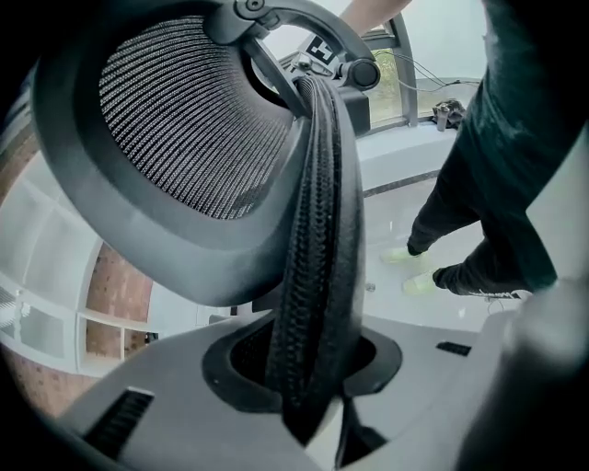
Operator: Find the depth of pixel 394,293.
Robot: 87.1 cm
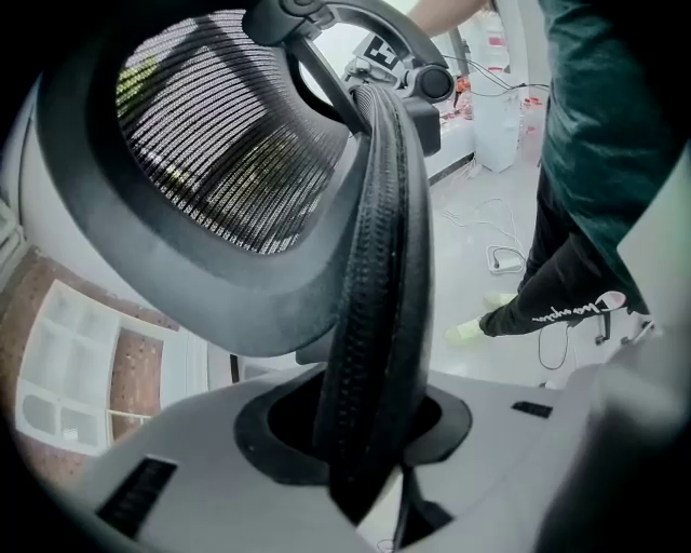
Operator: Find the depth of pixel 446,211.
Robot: 107.7 cm
